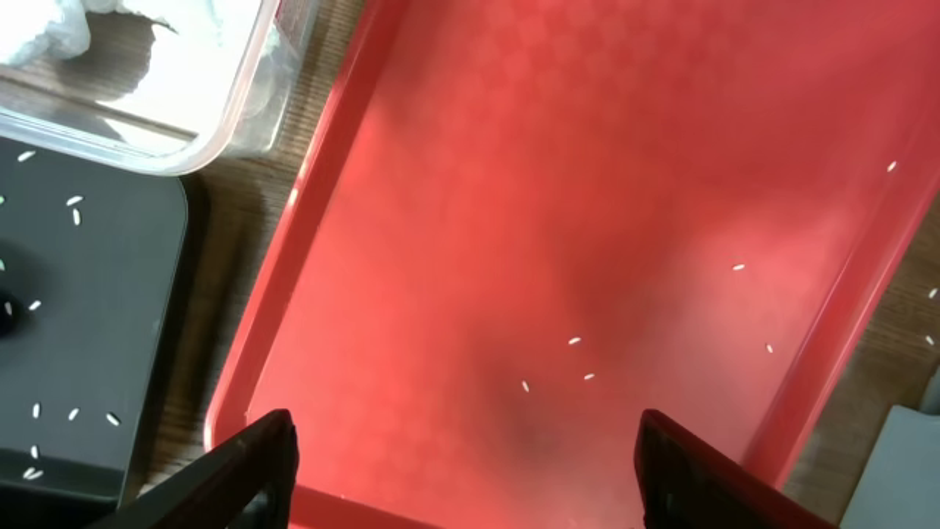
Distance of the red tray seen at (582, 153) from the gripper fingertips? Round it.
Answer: Around 18 cm, I'd say.
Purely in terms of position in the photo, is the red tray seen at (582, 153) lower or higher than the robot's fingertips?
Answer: The red tray seen at (582, 153) is higher in the photo.
